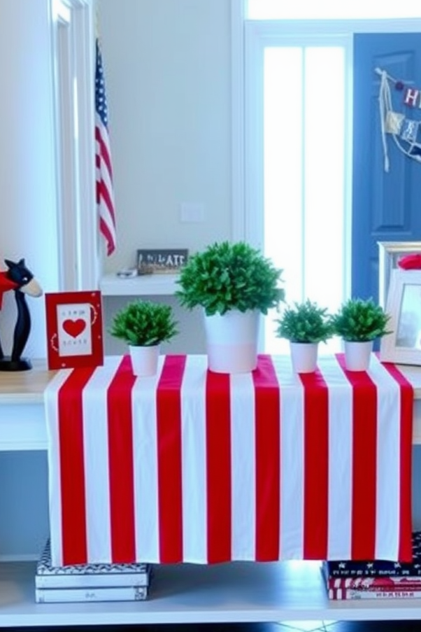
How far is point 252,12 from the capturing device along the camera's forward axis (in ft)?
11.3

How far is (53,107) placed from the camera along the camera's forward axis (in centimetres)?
305

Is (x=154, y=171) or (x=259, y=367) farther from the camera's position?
(x=154, y=171)

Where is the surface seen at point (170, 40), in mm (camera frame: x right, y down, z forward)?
(-137, -940, 3513)

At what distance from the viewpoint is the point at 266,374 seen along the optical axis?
2773mm

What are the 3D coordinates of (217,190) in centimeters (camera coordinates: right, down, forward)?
(3, -43, 352)

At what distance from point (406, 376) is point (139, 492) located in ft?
2.55

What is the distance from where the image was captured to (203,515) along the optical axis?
2659 mm

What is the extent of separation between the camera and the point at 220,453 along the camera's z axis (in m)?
2.63

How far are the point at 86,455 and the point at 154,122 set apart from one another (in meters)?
1.35

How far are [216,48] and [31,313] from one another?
113 centimetres

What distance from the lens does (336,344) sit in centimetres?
363

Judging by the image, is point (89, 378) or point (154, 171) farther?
point (154, 171)

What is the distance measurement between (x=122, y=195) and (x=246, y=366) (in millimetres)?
1004

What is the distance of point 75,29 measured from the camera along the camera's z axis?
10.9 ft

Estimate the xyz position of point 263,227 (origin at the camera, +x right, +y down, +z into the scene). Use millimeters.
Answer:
(183, -305, 3545)

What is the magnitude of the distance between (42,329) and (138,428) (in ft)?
2.18

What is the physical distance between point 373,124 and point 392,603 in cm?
159

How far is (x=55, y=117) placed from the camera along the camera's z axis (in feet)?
10.1

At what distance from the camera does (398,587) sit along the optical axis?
110 inches
